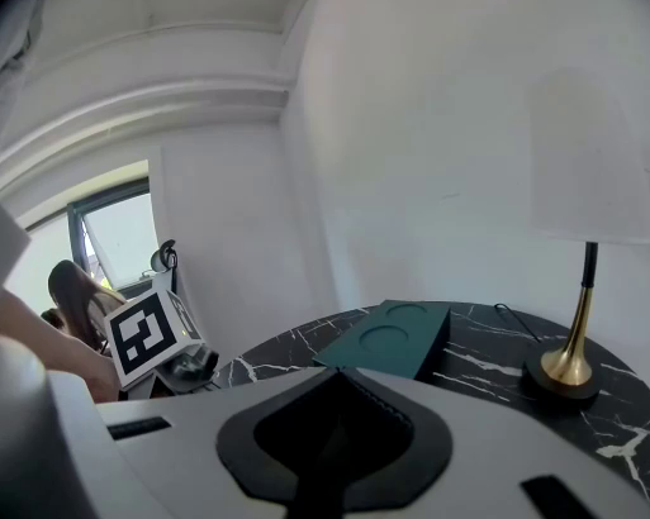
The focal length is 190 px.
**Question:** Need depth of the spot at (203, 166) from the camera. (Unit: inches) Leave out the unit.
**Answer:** 50.0

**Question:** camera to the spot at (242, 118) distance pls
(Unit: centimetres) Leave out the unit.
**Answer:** 131.0

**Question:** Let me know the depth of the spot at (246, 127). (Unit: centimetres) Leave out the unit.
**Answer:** 136.6

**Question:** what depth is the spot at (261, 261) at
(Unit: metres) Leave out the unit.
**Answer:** 1.468

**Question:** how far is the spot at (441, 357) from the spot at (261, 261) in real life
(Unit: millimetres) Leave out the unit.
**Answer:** 1391

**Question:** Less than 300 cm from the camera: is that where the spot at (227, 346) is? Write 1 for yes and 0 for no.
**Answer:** 1

